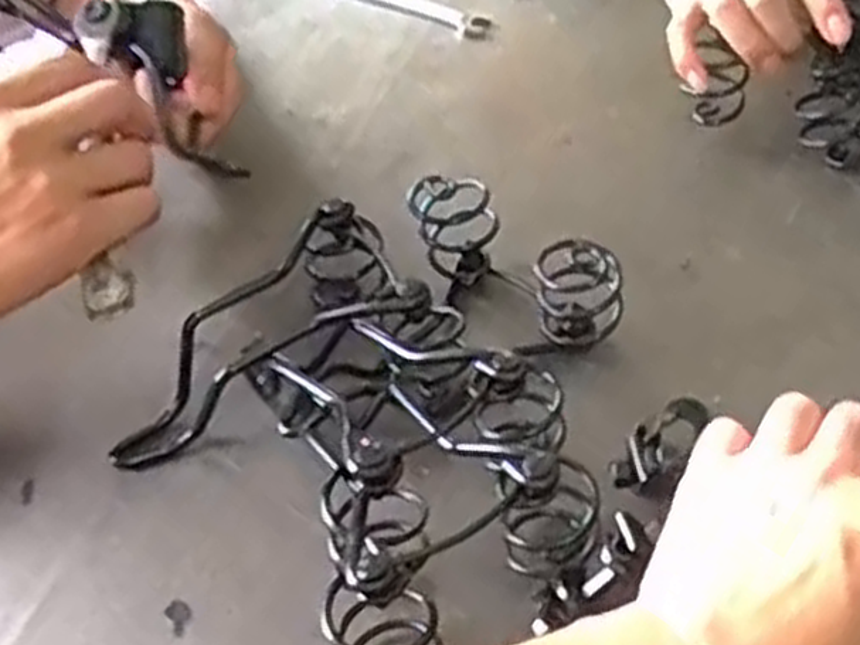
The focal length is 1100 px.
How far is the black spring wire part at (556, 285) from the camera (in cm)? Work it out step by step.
Endpoints: (406, 204), (621, 318)
Actual size ≈ 13.1 cm
Size in the image = √((621 - 406)² + (318 - 204)²) = 243 px
Depth = focal length · actual size / size in the image = 1100 · 13.1 / 243 = 59.3 cm
